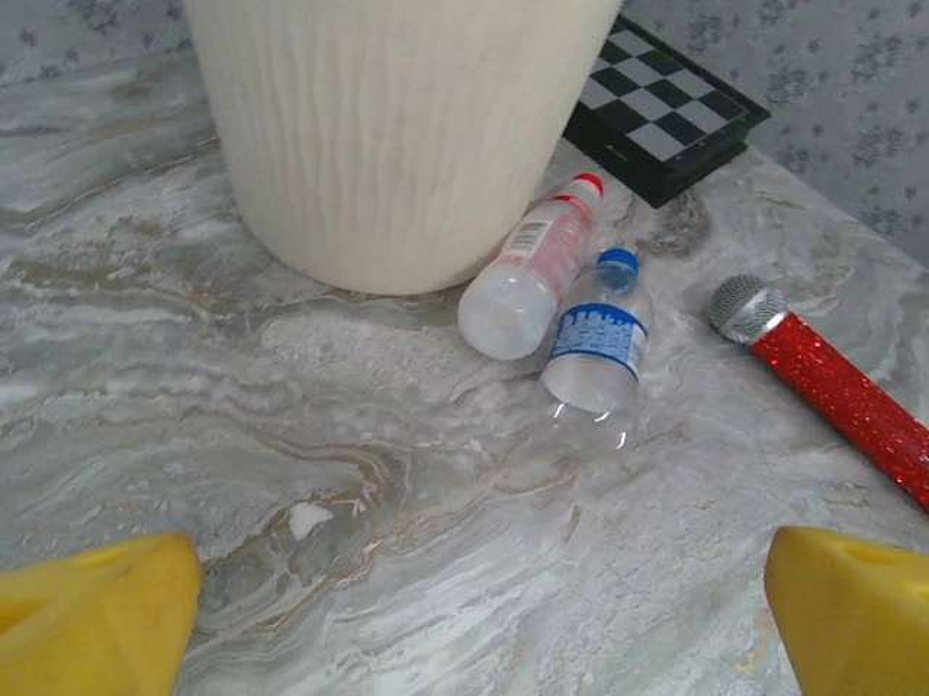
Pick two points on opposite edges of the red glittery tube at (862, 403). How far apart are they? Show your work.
Physical size ≈ 3.8 cm
Edge pixels: (838, 430), (877, 387)
Apparent size = √((877 - 838)² + (430 - 387)²) = 58 px
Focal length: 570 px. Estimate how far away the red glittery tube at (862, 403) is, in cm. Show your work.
Distance from the camera = focal length × physical size / apparent size = 570 × 3.8 / 58 = 37.3 cm
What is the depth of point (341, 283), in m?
0.38
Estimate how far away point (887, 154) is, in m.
0.59
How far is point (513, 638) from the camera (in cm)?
28.7
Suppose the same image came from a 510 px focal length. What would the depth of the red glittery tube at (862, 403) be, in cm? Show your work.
Distance from the camera = focal length × physical size / apparent size = 510 × 3.8 / 58 = 33.4 cm
